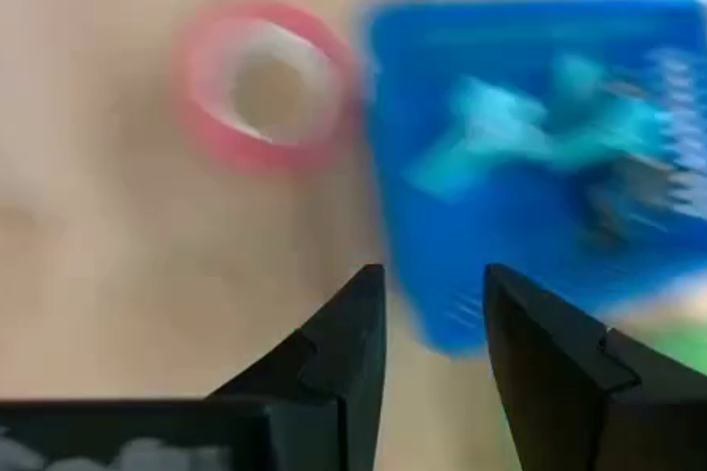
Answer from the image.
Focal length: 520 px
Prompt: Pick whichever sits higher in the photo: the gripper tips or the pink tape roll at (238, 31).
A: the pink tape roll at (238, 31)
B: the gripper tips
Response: A

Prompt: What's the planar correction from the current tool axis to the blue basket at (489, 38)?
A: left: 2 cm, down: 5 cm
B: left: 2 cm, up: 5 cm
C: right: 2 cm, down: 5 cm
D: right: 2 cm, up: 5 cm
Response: D

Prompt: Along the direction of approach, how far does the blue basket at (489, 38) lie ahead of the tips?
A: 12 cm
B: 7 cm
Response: A

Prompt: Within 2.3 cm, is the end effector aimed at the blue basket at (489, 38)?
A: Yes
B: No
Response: B

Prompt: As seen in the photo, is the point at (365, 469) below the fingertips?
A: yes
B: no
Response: A

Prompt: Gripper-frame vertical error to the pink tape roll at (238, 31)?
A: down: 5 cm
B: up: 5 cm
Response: B

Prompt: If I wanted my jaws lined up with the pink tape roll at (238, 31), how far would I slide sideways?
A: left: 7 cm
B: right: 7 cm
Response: A

